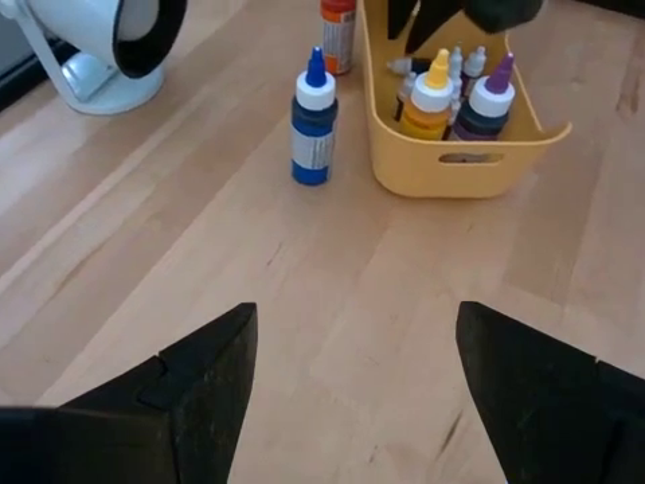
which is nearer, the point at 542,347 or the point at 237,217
the point at 542,347

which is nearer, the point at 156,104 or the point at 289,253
the point at 289,253

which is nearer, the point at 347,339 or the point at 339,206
the point at 347,339

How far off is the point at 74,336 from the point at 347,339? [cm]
19 centimetres

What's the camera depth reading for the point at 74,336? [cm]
29 centimetres

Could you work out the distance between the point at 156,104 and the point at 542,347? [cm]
42 centimetres

